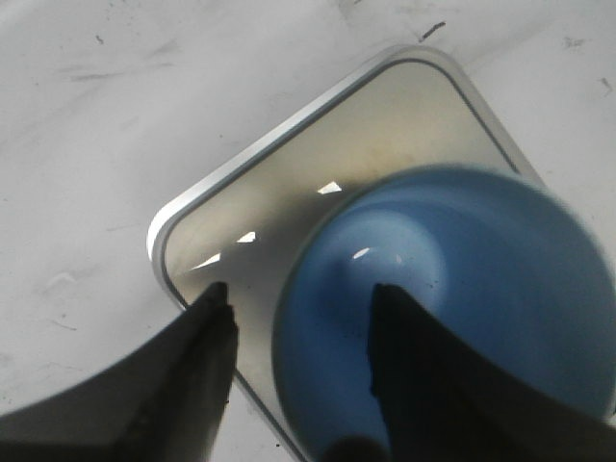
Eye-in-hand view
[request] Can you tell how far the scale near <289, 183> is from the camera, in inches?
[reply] Looks like 6.7 in.
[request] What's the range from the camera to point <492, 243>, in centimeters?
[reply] The depth is 14.2 cm.
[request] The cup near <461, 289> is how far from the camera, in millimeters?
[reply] Roughly 153 mm.
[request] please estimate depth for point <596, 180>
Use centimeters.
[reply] It's about 21.7 cm away.
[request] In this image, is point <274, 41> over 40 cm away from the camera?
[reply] no
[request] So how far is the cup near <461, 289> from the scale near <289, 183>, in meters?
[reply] About 0.069 m, straight-line.
